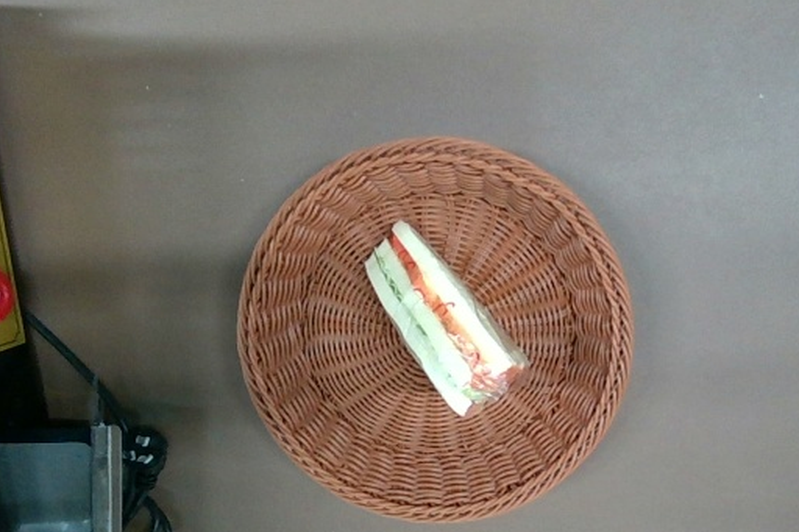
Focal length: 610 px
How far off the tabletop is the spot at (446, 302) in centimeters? 9.6
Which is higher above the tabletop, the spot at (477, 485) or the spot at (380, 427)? spot at (477, 485)
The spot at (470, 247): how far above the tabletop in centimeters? 1.6
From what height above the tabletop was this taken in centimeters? 49.3
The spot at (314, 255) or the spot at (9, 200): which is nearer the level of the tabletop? spot at (9, 200)
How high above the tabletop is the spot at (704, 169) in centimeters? 0.0
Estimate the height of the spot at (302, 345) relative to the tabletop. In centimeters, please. 2.4
